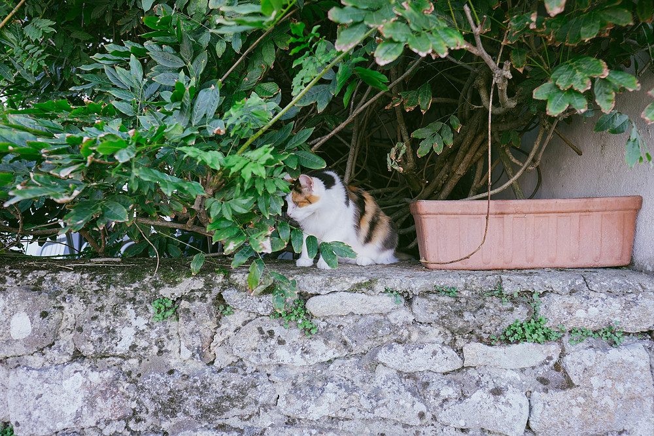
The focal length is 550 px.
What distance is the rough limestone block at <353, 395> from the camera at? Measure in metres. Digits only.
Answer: 1.36
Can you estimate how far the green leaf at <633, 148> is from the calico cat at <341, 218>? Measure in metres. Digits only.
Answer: 0.78
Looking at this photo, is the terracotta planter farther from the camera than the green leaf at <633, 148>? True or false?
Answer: true
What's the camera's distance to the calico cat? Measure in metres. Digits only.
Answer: 1.64
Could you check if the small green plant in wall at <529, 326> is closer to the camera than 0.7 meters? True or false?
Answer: false
